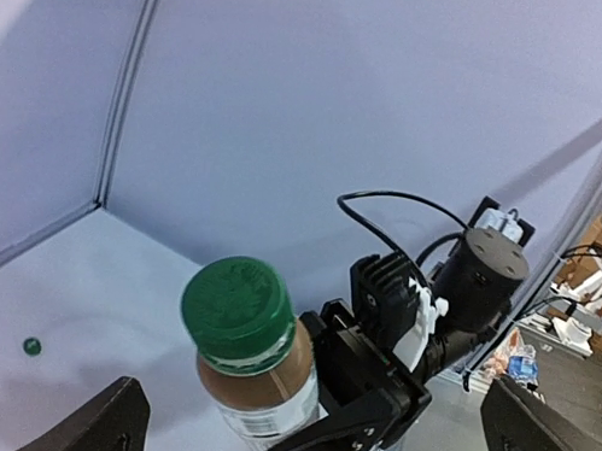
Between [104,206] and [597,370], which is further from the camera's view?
[597,370]

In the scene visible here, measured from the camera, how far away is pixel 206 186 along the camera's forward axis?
90.6 cm

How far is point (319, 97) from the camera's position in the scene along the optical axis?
77.3 cm

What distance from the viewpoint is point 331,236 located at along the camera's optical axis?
880 millimetres

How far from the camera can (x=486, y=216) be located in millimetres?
519

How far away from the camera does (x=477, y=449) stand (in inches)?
28.75

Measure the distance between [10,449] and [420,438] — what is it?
70.6 cm

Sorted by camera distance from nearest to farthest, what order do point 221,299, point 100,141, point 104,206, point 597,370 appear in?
1. point 221,299
2. point 100,141
3. point 104,206
4. point 597,370

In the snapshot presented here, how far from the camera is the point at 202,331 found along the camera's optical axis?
13.7 centimetres

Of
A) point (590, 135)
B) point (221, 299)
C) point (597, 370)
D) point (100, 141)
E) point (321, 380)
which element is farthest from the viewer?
point (597, 370)

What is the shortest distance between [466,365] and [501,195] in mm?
455

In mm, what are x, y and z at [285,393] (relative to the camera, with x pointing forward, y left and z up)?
(156, 7, -68)

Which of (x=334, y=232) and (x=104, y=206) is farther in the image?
(x=104, y=206)

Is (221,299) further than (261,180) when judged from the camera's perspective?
No

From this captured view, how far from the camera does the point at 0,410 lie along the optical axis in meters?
0.440

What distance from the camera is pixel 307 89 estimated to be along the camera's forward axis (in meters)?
0.773

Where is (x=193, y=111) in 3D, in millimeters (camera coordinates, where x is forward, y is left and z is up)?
(846, 234, 244)

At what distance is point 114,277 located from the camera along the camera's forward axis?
769 mm

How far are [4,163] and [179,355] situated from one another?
18.47 inches

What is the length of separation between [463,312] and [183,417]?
49.8 centimetres

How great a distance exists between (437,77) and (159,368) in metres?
0.721

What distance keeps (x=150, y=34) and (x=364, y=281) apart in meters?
0.826

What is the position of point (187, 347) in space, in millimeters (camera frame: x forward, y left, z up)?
(711, 207, -225)
